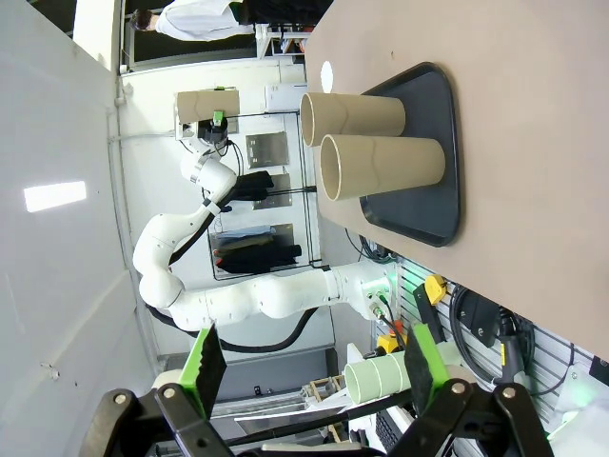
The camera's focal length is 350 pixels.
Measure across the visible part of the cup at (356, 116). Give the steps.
Real size ~ 17.3 cm
Edge pixels: (300, 120), (405, 113)
Size in pixels = sqrt((405 - 300)**2 + (120 - 113)**2) = 105 px
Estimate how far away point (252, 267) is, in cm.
406.7
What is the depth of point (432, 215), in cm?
49.2
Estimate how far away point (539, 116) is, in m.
0.269
